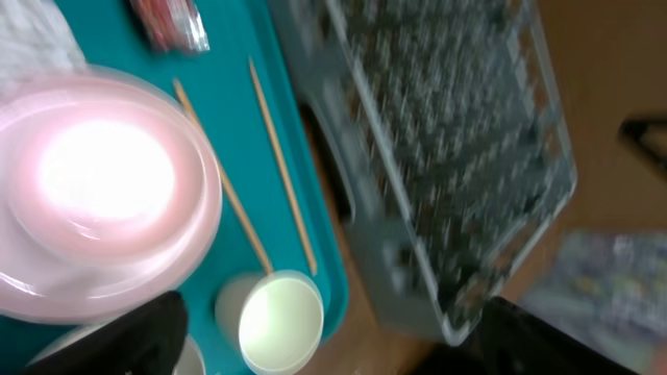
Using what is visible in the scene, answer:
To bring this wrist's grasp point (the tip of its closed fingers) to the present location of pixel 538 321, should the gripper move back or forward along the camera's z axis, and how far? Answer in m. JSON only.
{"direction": "back", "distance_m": 0.020}

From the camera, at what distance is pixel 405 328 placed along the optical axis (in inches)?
16.30

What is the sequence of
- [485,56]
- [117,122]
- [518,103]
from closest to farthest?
[117,122] < [485,56] < [518,103]

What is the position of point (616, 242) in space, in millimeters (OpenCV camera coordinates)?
(644, 122, 767)

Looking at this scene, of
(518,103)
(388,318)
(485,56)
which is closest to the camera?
(388,318)

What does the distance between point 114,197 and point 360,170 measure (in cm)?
23.0

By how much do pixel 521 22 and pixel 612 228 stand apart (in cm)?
50.3

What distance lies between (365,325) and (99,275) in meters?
0.301

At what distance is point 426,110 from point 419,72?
0.056 metres

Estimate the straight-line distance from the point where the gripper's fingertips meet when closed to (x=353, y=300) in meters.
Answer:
0.346

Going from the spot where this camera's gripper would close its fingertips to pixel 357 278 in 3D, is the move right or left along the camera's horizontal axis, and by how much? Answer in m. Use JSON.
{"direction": "right", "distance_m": 0.030}

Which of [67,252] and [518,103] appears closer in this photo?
[67,252]

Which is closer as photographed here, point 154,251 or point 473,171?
point 154,251

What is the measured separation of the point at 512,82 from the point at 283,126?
19.17 inches

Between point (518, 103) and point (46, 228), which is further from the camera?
point (518, 103)

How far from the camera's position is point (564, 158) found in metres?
0.652

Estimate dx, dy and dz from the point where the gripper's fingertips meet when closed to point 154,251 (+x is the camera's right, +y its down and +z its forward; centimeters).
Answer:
(-13.2, 1.3, 15.3)

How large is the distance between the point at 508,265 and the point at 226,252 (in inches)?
15.42

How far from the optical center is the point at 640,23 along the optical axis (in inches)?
25.03

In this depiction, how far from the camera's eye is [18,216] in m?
0.205

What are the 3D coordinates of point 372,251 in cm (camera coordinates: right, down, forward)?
(4.5, 7.5, 40.3)

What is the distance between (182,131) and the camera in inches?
10.49

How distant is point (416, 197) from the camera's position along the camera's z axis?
1.542 ft

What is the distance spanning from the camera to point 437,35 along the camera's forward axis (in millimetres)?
508

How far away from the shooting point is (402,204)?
35.0 centimetres

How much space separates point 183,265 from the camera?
28.6 centimetres

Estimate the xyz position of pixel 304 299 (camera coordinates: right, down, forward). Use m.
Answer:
(-0.025, 0.093, 0.285)
